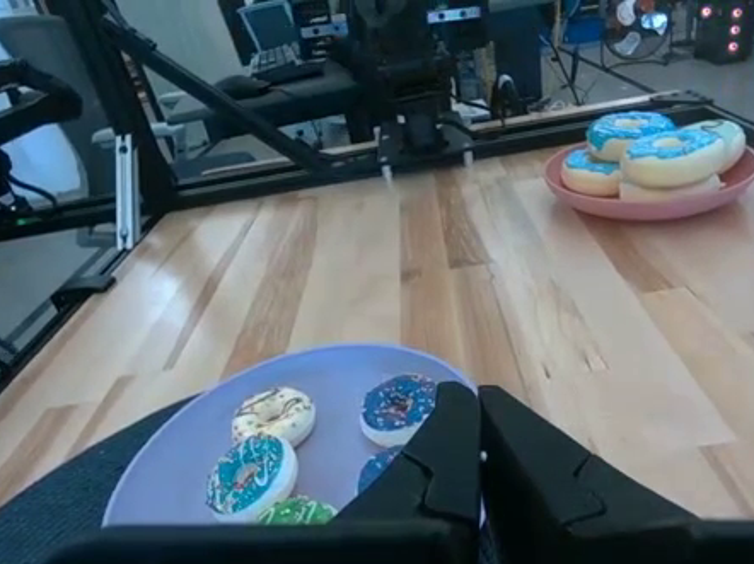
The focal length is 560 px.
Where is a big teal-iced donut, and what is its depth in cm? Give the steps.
Position in the image: (672, 159)
Edge pixels: (621, 168), (724, 151)
Apparent size = sqrt((724 - 621)^2 + (168 - 151)^2) = 104 px
Real size: about 8.3 cm
Distance = focal length * real size / apparent size = 560 * 8.3 / 104 = 44.7 cm
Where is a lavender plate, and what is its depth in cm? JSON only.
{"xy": [157, 496], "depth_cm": 28.2}
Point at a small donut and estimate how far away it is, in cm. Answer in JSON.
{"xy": [400, 401], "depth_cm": 30.8}
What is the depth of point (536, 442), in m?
0.08
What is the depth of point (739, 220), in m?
0.47
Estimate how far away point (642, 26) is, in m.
3.58
